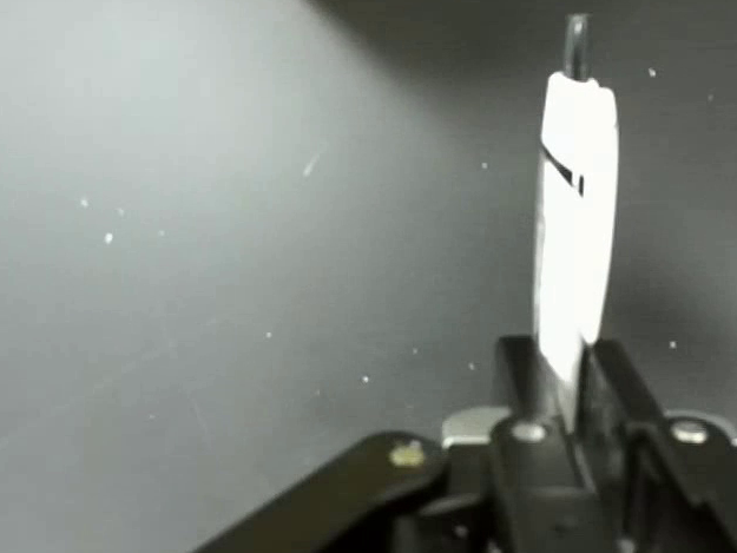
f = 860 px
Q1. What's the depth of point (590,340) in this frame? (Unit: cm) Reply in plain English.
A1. The distance between the lens and point (590,340) is 16.4 centimetres.

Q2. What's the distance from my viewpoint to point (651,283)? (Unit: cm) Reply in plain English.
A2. In camera coordinates, point (651,283) has a depth of 22.4 centimetres.

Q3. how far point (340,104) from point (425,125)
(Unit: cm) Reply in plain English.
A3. The segment joining point (340,104) and point (425,125) has a length of 2.5 centimetres.

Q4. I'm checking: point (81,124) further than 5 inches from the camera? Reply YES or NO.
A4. YES

